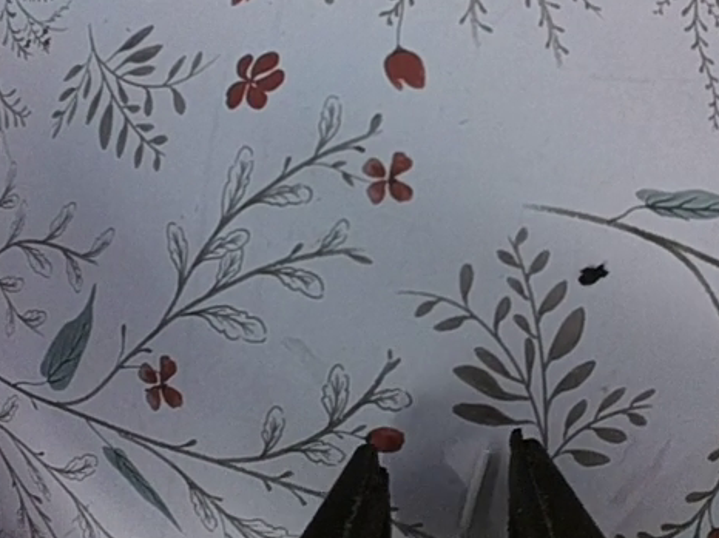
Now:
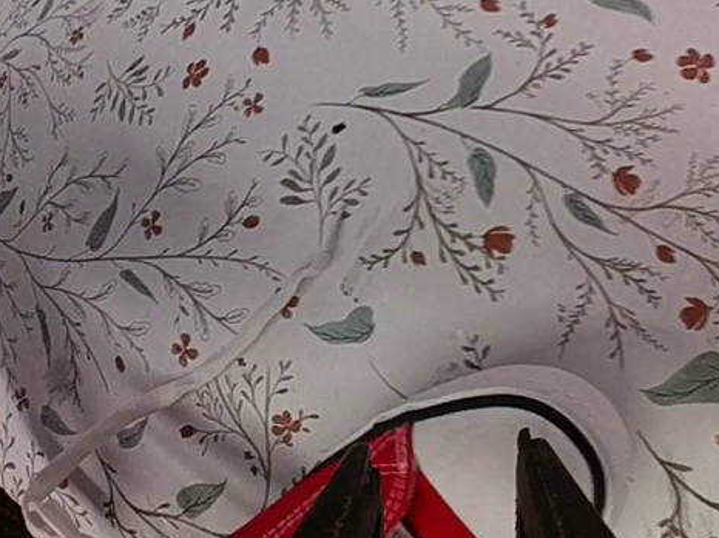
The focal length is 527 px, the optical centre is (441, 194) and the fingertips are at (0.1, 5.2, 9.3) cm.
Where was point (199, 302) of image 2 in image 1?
out of view
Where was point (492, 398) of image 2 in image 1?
out of view
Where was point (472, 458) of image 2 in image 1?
out of view
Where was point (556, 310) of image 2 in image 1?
out of view
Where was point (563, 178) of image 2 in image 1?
out of view
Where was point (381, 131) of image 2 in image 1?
[680, 295]
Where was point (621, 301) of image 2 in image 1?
out of view
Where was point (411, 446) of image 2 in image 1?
out of view
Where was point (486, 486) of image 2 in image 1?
out of view
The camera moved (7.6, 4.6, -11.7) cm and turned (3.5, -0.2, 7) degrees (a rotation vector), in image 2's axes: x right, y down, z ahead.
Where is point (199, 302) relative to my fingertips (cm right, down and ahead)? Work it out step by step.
In image 1: out of view, so can't triangulate
Depth by eye ≈ 20.8 cm
Right of the camera ≈ -10.4 cm
Down from the camera ≈ 4.7 cm
Offset = (right, down, depth) - fingertips = (-10.4, 4.7, 20.8) - (0.1, 5.2, 9.3) = (-10.5, -0.5, 11.5) cm
Would closing now pinch that exact spot? no
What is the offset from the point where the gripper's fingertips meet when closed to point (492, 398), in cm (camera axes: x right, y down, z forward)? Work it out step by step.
In image 1: out of view, so can't triangulate
Depth by eye ≈ 13.6 cm
Right of the camera ≈ 1.4 cm
Down from the camera ≈ 5.6 cm
Offset = (right, down, depth) - fingertips = (1.4, 5.6, 13.6) - (0.1, 5.2, 9.3) = (1.3, 0.4, 4.3) cm
Would closing now pinch that exact spot? no
